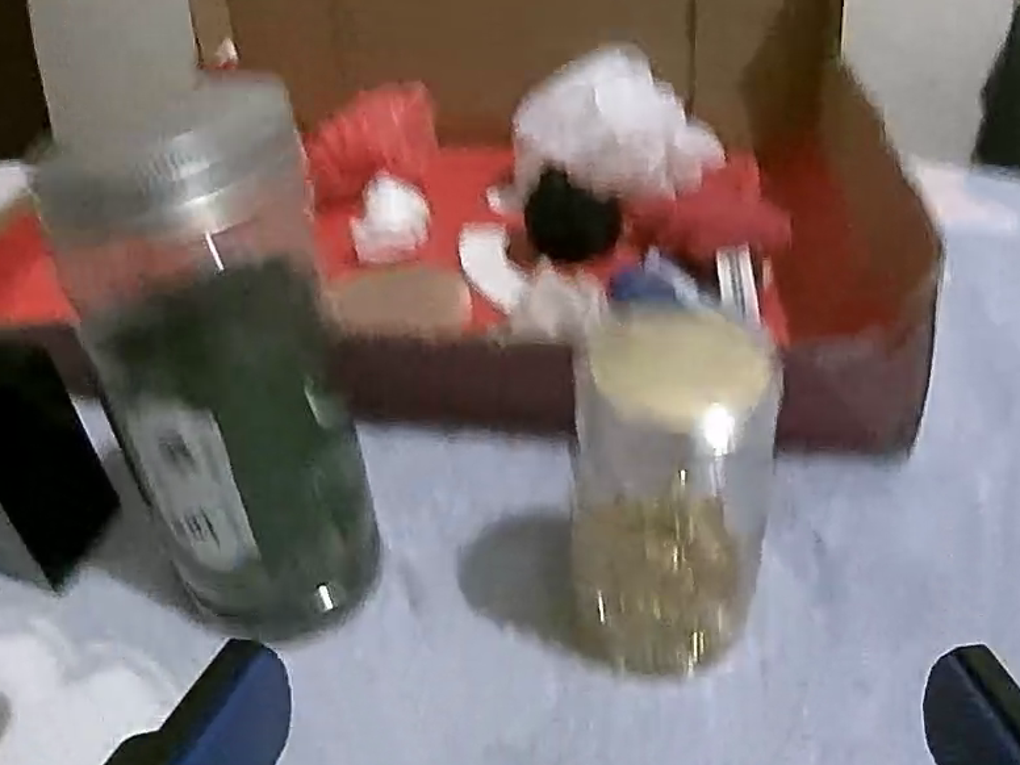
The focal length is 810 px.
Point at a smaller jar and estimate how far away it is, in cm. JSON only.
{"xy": [677, 389], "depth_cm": 14.9}
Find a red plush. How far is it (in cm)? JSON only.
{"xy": [385, 129], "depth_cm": 36.7}
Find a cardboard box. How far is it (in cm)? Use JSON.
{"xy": [473, 9], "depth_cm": 40.6}
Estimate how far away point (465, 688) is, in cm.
18.3
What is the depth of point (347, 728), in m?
0.173
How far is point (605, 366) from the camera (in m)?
0.154
